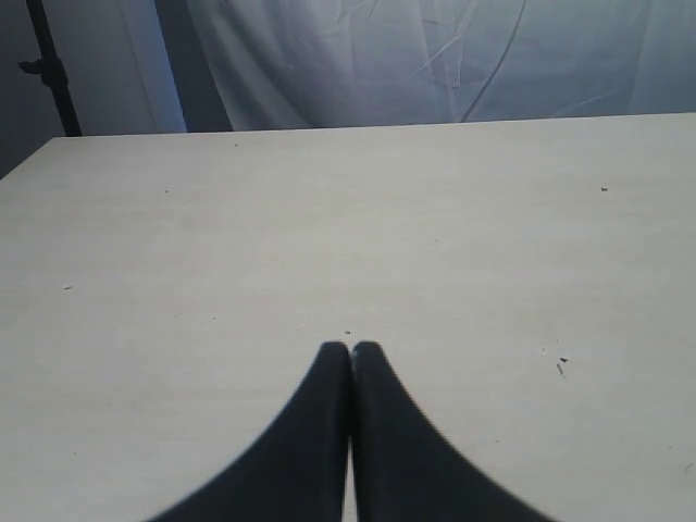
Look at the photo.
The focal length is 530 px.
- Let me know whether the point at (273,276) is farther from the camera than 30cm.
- yes
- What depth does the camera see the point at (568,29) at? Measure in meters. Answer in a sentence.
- The point at (568,29) is at a depth of 0.74m.
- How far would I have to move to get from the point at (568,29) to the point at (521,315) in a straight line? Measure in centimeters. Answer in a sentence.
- Going straight from the point at (568,29) to the point at (521,315) covers 53cm.
